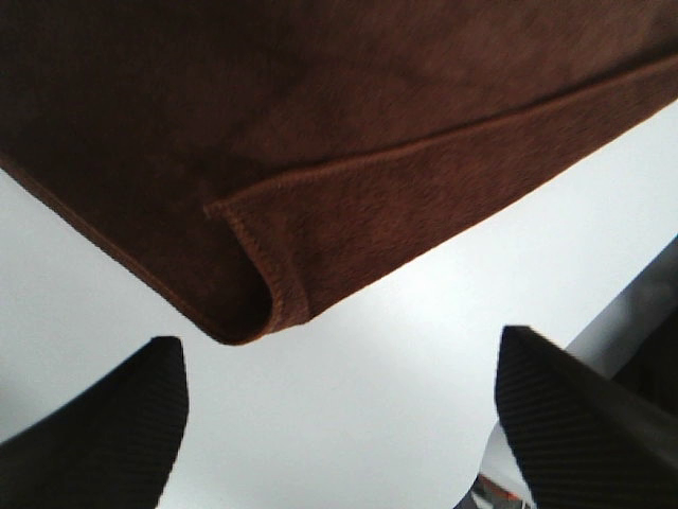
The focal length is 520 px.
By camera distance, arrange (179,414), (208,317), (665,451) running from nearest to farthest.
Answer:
(665,451)
(179,414)
(208,317)

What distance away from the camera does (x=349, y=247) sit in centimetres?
22.2

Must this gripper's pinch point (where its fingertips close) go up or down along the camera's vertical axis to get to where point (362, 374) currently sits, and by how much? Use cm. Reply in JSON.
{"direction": "down", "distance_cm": 3.8}

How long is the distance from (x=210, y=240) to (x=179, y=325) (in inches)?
1.71

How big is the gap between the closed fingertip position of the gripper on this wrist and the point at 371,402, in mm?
154

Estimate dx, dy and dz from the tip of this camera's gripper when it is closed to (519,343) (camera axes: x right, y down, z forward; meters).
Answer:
(0.037, -0.009, -0.013)

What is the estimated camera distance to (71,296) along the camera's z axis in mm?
213

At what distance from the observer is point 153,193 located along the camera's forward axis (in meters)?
0.201

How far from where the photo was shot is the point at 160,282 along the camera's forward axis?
215mm

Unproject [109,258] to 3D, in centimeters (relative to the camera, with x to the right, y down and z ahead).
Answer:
(-9.1, 1.1, 21.1)

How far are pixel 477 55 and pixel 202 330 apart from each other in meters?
0.158

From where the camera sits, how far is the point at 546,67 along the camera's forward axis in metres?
0.214

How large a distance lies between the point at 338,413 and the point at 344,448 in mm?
23

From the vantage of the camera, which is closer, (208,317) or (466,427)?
(208,317)

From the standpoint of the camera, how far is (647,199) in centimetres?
25.2

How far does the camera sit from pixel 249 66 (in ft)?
0.625

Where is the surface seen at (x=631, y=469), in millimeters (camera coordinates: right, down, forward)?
(40, 32, 71)

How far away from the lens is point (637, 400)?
0.282 ft

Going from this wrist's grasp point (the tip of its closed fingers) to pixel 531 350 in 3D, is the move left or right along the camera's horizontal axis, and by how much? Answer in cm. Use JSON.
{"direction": "right", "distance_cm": 3.8}

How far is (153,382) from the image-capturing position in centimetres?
10.0

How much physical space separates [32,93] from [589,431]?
0.191 m

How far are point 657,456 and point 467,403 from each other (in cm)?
21.9

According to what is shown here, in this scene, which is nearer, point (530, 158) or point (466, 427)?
point (530, 158)

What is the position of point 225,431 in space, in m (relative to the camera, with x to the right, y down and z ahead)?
(-0.054, 0.096, 0.252)

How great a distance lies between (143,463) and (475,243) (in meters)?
0.179

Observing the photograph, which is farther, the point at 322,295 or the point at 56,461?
the point at 322,295

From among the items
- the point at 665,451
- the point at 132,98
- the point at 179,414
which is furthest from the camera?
the point at 132,98
